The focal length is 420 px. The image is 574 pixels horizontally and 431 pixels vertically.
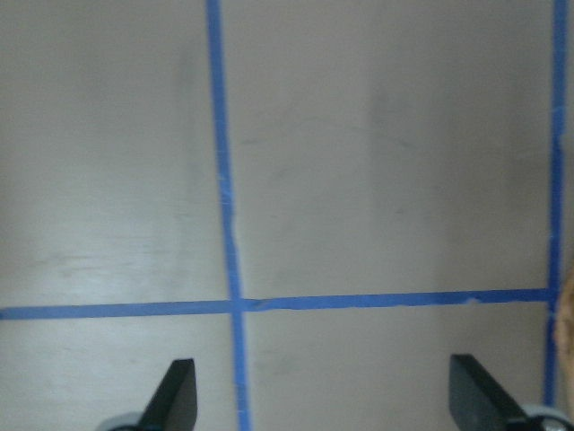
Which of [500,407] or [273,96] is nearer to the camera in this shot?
[500,407]

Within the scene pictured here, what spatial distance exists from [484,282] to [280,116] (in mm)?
194

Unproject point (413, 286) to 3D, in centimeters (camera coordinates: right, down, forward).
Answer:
(9.2, 5.3, 31.0)

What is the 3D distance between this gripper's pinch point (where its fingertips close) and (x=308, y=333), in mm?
158

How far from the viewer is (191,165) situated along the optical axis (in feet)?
0.97

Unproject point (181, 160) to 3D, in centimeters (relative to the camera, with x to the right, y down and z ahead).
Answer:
(-7.6, -3.9, 29.7)

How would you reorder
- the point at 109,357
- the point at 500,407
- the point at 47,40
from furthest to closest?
the point at 109,357 > the point at 47,40 > the point at 500,407

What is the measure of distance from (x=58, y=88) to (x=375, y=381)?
0.31m

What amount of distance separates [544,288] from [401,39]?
0.21m

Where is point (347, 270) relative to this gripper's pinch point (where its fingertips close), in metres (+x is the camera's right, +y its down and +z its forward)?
(0.032, -0.017, 0.148)

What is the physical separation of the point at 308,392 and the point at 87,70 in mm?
285

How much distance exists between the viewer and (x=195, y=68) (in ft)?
0.94

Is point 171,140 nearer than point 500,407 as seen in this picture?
No

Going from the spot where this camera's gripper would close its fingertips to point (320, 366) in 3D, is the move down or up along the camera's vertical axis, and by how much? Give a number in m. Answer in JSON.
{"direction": "down", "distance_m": 0.058}

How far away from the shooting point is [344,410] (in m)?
0.32

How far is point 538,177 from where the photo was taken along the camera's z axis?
29.9 centimetres

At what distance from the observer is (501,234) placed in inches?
12.01

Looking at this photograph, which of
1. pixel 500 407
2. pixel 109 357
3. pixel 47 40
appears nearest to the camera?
pixel 500 407

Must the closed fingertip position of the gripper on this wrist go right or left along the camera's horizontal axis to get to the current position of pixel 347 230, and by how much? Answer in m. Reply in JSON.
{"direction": "right", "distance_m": 0.031}

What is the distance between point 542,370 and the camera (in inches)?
12.62

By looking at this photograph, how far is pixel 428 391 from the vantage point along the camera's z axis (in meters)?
0.32

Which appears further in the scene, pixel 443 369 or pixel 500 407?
pixel 443 369

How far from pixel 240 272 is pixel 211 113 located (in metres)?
0.12

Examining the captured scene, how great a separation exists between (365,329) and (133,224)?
0.19 metres

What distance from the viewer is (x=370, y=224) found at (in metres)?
0.30

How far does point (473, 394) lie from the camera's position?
12.5 centimetres

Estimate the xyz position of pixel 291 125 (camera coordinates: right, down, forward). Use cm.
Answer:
(0.1, -6.3, 29.3)
